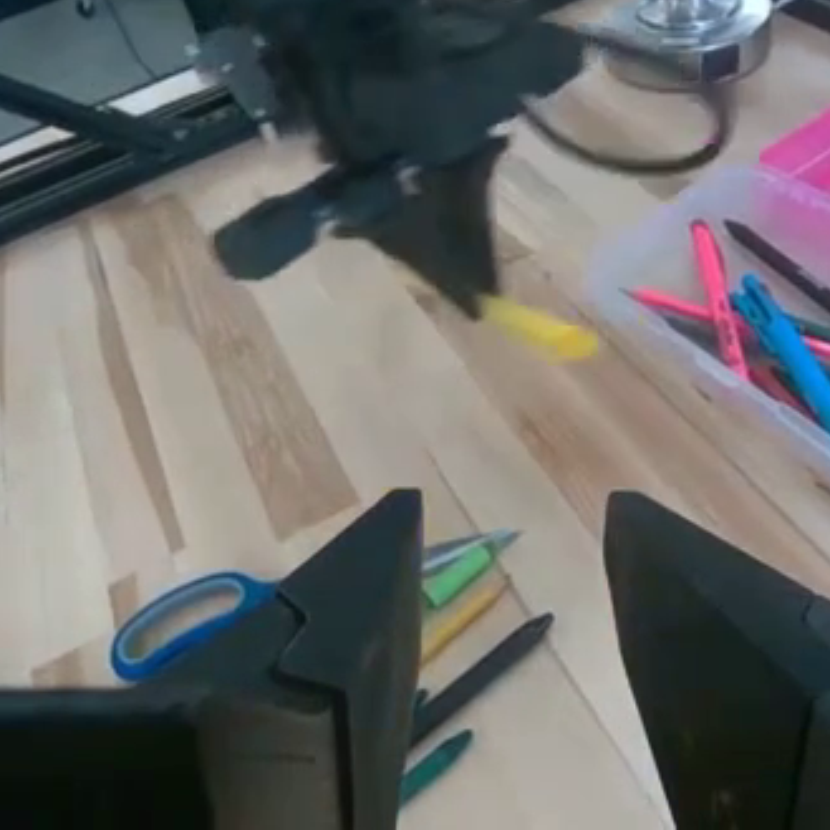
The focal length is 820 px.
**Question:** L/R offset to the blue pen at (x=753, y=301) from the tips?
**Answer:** right 15.4 centimetres

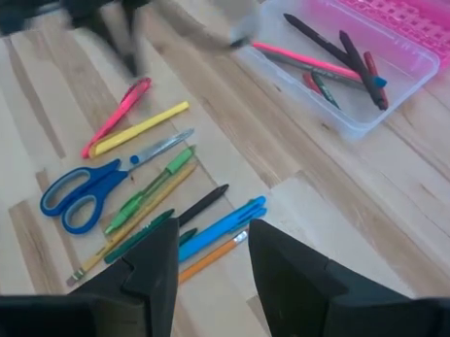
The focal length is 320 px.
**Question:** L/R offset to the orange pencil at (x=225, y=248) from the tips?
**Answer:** right 3.1 centimetres

